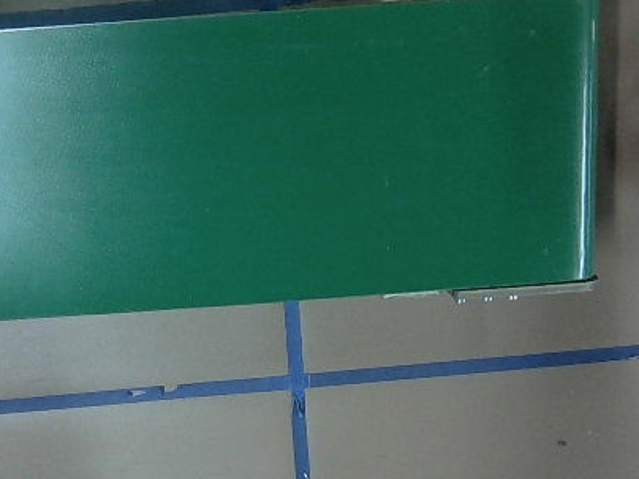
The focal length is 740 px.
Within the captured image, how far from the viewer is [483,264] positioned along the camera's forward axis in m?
0.399

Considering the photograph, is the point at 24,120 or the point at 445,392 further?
the point at 445,392

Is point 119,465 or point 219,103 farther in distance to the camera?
point 119,465

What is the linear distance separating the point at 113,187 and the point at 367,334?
0.629 feet

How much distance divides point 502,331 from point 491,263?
0.101m

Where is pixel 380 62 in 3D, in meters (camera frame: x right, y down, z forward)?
(0.030, -0.089, 0.378)

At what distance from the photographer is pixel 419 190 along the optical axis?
39.1 cm

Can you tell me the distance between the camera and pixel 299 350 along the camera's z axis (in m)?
0.478

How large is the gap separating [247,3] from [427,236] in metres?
0.174

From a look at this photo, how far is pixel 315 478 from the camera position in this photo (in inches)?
19.54

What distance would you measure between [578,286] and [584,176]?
6.0 cm

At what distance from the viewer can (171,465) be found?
0.488 m

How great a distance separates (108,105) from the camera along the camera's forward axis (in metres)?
0.374

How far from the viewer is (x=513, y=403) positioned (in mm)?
495

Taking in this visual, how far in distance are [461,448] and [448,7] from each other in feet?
0.942

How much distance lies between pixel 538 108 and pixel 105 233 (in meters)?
0.234

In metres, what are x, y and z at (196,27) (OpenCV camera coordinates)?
(-0.061, -0.105, 0.370)

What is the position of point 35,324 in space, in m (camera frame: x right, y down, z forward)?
(-0.182, 0.055, 0.463)

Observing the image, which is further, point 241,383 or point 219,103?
point 241,383

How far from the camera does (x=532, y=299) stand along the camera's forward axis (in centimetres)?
48.2

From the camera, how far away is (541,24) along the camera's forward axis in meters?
0.380
